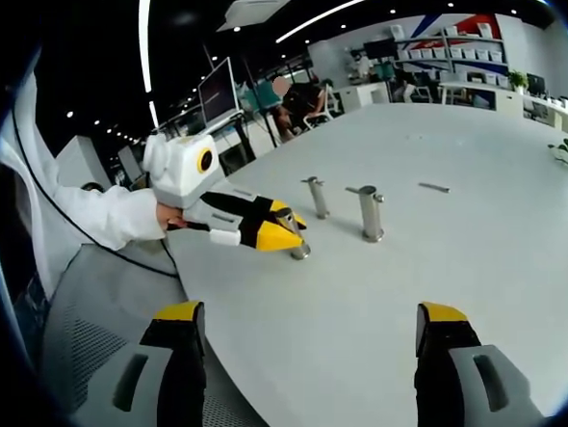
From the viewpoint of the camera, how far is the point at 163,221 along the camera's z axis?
0.226 meters

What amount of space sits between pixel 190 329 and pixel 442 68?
221.56 inches

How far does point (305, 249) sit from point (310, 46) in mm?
5651

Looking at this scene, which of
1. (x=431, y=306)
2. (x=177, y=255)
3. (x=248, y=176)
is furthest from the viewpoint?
(x=248, y=176)

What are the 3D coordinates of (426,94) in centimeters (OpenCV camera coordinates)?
(302.5, -262.7, 309.4)

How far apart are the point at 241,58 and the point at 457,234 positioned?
2263 millimetres

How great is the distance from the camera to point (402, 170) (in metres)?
0.318

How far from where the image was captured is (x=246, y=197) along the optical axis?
0.243 m

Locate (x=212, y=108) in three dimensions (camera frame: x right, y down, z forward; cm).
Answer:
(-34.3, -48.8, 82.7)

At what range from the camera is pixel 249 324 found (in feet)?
0.617

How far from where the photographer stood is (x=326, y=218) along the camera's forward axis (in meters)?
0.288

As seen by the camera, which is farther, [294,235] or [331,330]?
[294,235]

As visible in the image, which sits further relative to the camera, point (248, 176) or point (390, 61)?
point (390, 61)

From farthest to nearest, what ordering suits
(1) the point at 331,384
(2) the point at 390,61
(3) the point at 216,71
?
1. (2) the point at 390,61
2. (3) the point at 216,71
3. (1) the point at 331,384

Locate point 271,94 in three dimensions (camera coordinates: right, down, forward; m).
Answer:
(-0.135, -1.139, 1.736)

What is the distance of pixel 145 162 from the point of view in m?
0.166

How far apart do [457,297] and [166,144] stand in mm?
315

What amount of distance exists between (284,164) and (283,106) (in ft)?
6.503

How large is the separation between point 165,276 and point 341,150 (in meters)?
0.479

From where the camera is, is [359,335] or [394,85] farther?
[394,85]

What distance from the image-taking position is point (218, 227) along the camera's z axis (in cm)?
19.8

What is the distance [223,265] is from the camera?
0.927 feet

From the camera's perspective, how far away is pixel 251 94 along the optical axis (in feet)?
5.897
